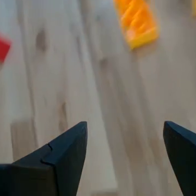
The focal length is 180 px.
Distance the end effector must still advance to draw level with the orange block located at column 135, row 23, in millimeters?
103
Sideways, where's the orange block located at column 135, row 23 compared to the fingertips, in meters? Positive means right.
0.016
